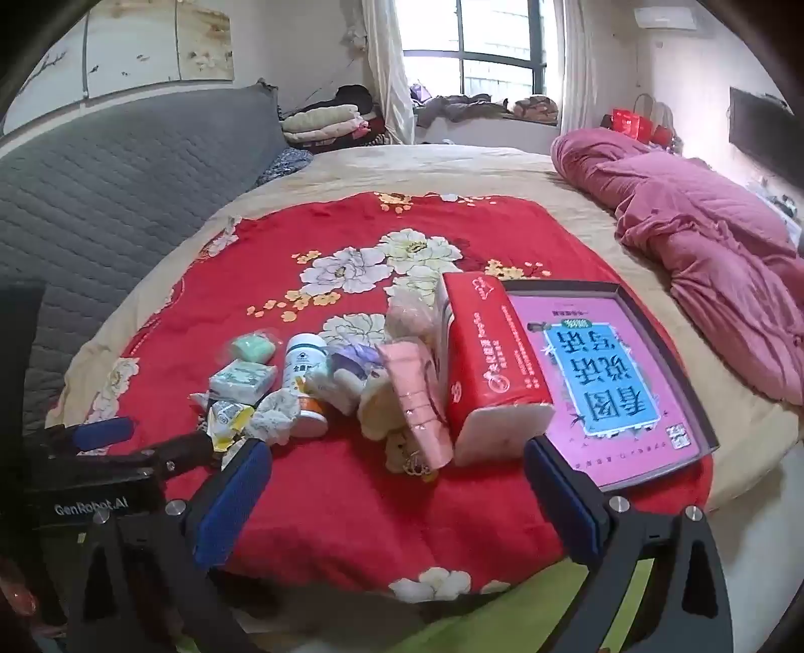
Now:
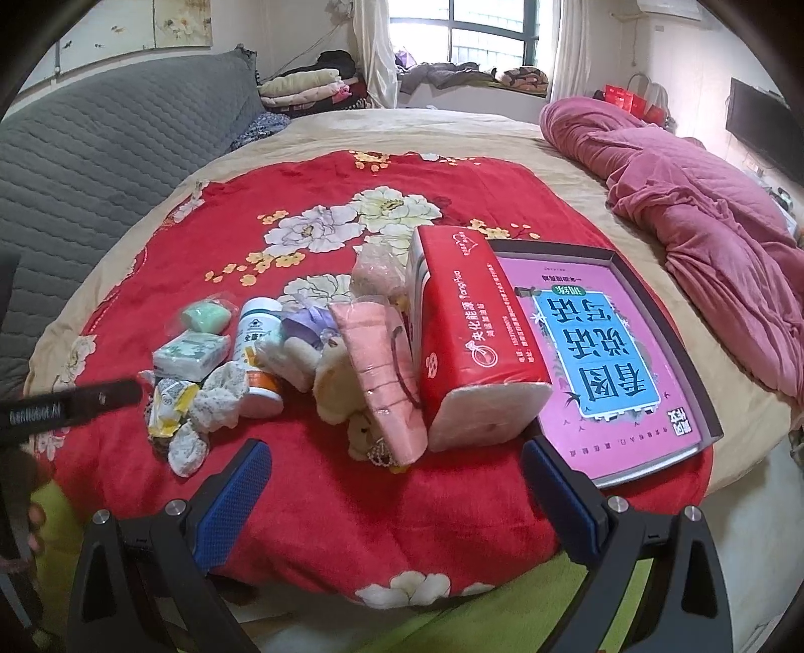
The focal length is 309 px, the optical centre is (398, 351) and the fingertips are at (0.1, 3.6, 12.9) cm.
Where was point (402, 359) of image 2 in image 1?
[433, 387]
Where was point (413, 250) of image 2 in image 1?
[439, 294]
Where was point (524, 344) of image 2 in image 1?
[532, 373]
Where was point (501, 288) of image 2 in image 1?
[513, 327]
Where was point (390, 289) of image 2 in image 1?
[420, 329]
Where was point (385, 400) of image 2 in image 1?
[420, 418]
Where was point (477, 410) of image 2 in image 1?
[492, 428]
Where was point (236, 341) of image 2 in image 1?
[285, 371]
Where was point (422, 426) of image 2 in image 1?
[449, 442]
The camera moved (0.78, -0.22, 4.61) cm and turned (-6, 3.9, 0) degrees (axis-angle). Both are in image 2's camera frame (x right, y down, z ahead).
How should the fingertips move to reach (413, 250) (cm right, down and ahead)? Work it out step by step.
In image 1: (439, 294)
Lens distortion: too large to triangulate
Depth by eye ≈ 26.2 cm
Right of the camera ≈ 1.3 cm
Down from the camera ≈ -8.9 cm
From the fingertips = (right, down, depth) − fingertips = (1.3, -8.9, 26.2) − (0.1, 3.6, 12.9) = (1.2, -12.5, 13.3) cm
If I closed now, would that point be between the fingertips? no
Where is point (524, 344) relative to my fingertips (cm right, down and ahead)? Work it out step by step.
In image 1: (532, 373)
Lens distortion: too large to triangulate
Depth by eye ≈ 18.5 cm
Right of the camera ≈ 8.0 cm
Down from the camera ≈ -0.5 cm
From the fingertips = (right, down, depth) − fingertips = (8.0, -0.5, 18.5) − (0.1, 3.6, 12.9) = (7.9, -4.1, 5.6) cm
If I closed now, would that point be between the fingertips? no
